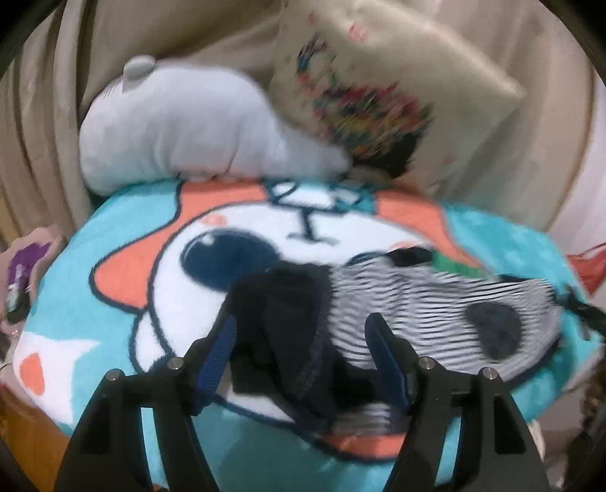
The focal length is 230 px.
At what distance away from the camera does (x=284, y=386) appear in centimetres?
13.3

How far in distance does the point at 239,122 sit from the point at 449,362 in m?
0.340

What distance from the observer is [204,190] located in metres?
0.315

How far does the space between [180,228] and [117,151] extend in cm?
16.5

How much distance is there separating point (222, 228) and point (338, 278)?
0.489 ft

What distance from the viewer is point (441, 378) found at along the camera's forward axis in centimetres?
6.3

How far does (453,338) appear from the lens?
0.167 m

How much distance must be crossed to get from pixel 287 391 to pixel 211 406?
0.056 m

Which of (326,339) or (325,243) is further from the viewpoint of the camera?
(325,243)

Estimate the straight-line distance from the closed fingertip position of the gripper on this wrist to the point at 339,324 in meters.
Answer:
0.044

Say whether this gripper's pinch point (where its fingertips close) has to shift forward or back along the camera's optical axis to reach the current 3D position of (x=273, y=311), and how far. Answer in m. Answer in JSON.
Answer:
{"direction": "forward", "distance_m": 0.027}

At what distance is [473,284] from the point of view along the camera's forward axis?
0.209 meters

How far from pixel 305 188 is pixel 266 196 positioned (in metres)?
0.060

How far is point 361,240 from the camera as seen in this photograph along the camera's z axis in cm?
26.9

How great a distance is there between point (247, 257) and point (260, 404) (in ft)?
0.467

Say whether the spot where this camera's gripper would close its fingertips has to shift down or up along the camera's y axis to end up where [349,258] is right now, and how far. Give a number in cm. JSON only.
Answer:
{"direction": "up", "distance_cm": 3.0}

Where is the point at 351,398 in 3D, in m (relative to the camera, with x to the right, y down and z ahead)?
(0.034, 0.098, 0.132)

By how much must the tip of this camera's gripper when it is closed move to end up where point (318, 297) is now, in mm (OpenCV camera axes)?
(13, -3, 38)

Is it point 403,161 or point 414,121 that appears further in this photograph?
point 403,161

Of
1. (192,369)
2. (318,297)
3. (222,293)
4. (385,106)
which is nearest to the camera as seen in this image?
(192,369)

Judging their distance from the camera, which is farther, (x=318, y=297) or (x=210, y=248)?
(x=210, y=248)

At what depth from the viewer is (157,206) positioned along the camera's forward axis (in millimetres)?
277

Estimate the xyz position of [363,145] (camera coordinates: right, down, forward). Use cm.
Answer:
(8.6, -15.0, 29.1)

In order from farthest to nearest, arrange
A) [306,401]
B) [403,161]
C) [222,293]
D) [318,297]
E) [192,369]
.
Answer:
[403,161] > [222,293] > [318,297] > [306,401] > [192,369]

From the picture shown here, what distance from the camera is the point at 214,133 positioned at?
0.817 feet

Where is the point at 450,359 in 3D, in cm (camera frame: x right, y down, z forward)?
(12.7, 9.0, 15.3)

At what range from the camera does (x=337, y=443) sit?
118 mm
